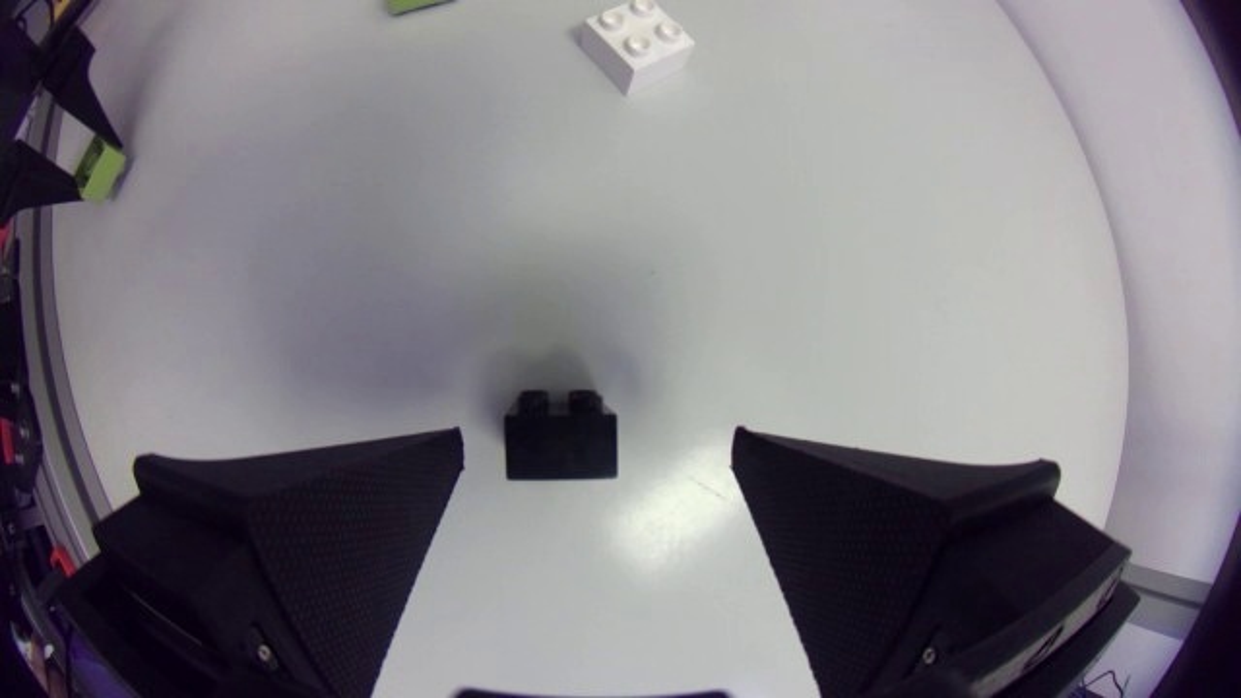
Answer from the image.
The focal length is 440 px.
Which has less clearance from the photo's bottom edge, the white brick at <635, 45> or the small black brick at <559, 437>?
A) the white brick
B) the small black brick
B)
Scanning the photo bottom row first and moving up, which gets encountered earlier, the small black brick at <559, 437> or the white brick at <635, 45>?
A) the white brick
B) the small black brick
B)
